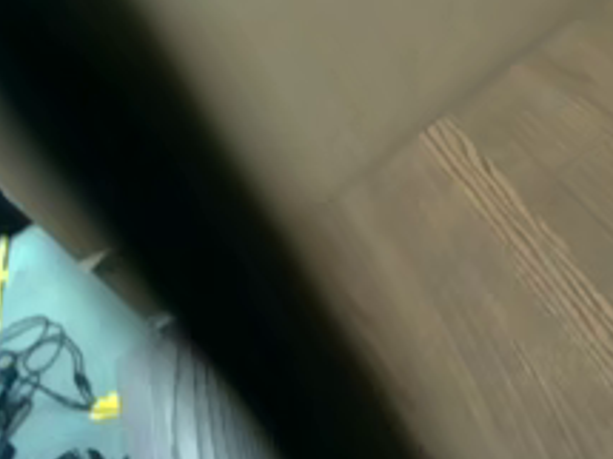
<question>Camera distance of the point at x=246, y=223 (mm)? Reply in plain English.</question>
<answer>Around 954 mm.</answer>
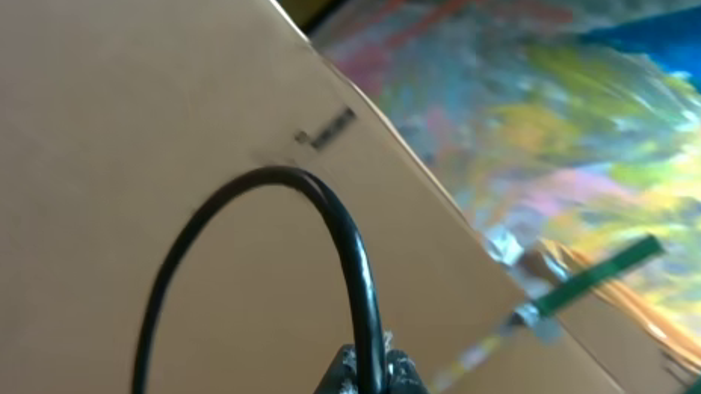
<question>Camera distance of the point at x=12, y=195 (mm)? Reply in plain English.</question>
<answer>Around 496 mm.</answer>
